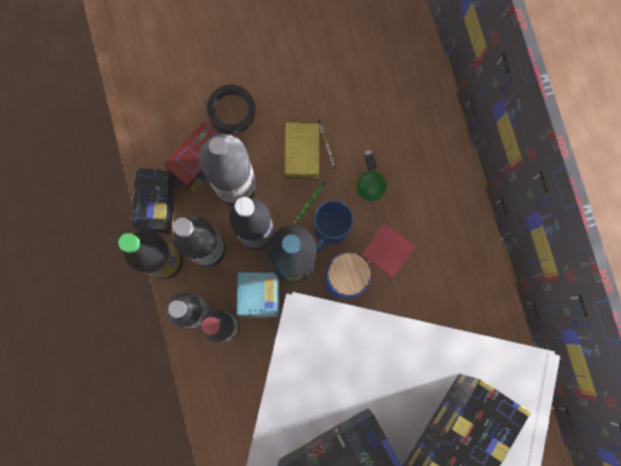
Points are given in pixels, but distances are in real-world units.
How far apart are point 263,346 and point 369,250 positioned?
1.002 feet

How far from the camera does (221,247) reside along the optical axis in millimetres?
1324

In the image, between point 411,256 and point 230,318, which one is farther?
point 411,256

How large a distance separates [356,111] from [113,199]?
1009mm

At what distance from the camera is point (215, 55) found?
145.4 centimetres

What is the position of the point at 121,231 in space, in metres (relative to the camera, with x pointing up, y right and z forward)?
(0.003, -0.605, 2.093)

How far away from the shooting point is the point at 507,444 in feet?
2.161

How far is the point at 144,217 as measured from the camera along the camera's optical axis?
4.330 feet

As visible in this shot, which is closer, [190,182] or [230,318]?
[230,318]

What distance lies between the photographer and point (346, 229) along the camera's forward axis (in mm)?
1395

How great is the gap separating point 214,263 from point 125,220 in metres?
0.842

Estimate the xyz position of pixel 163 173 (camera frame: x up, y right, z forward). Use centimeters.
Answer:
(12.2, -30.1, 133.4)

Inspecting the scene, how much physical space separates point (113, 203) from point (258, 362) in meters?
0.988

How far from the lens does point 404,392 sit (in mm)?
760

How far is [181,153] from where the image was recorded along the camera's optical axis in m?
1.341

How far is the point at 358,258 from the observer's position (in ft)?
4.064
